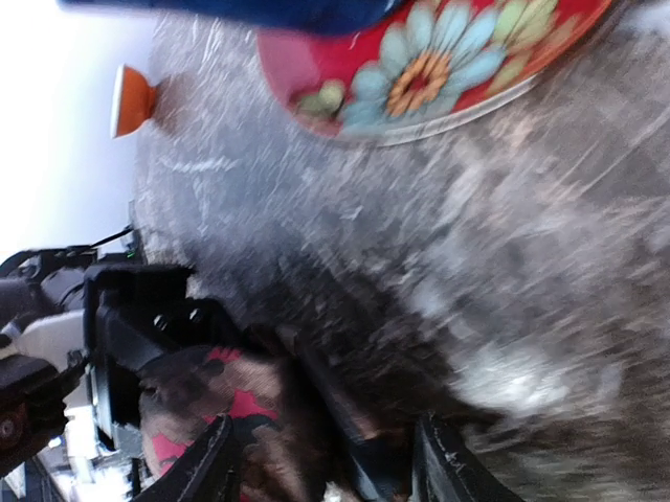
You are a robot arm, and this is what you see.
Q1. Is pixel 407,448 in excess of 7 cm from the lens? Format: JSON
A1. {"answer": true}

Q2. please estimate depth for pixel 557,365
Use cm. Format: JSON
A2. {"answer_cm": 6.5}

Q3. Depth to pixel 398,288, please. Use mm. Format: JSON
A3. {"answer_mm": 104}

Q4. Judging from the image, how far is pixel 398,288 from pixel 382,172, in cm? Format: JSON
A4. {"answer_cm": 3.5}

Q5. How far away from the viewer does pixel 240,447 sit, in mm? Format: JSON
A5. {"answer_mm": 99}

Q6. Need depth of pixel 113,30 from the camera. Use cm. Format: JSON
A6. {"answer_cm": 51.3}

